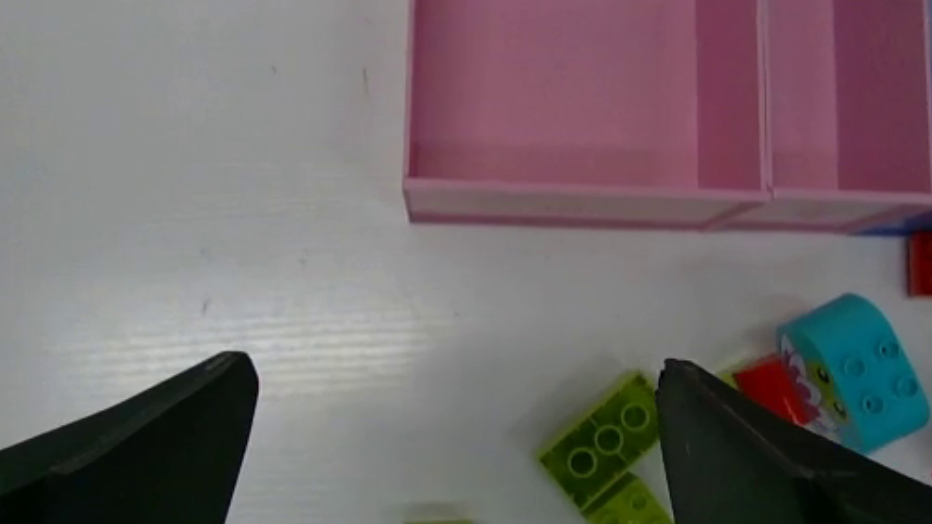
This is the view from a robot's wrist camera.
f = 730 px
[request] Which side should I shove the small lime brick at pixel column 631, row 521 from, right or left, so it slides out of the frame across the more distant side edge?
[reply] right
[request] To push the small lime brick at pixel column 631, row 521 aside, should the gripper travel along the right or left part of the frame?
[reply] right
